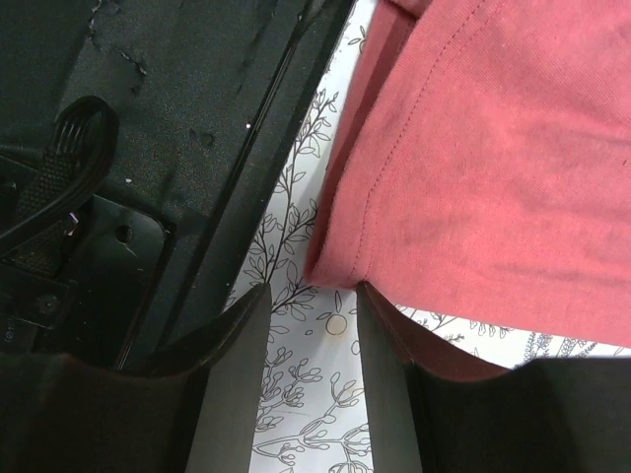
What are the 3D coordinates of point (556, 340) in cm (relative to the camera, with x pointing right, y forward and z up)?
(11.2, 17.8, -4.6)

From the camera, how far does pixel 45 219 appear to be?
134 mm

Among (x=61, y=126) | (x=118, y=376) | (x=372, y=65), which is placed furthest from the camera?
(x=372, y=65)

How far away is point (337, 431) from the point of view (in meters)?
0.170

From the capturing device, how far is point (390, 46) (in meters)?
0.143

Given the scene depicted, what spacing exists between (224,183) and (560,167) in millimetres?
133

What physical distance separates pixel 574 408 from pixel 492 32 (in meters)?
0.139

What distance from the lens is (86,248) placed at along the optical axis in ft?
0.454

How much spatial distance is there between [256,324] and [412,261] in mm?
70

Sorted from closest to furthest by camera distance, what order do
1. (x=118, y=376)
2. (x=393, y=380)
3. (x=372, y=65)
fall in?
(x=118, y=376)
(x=393, y=380)
(x=372, y=65)

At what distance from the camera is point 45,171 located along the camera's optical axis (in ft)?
0.428

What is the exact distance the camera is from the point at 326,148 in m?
0.147

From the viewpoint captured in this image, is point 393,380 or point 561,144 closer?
point 393,380

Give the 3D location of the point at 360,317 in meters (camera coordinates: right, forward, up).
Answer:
(0.016, 0.138, -0.027)

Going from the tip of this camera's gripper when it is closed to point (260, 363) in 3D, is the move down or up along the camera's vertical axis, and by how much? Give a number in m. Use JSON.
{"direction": "down", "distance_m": 0.020}

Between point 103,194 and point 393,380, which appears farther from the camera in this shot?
point 103,194

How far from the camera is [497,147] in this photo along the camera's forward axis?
148 mm

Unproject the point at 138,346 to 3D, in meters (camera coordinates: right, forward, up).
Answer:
(-0.070, 0.152, -0.042)

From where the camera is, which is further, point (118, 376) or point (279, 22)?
point (279, 22)

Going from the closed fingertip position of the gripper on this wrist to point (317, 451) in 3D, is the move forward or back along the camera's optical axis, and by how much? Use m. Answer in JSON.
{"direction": "forward", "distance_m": 0.021}

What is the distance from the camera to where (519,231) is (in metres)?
0.160

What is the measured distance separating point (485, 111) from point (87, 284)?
160 millimetres

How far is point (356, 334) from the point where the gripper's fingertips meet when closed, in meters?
0.030

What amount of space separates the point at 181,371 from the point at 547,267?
160 millimetres

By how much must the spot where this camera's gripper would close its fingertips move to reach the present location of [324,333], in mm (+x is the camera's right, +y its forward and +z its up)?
(5, 11, -19)

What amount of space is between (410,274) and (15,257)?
146 mm

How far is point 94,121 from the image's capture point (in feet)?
0.433
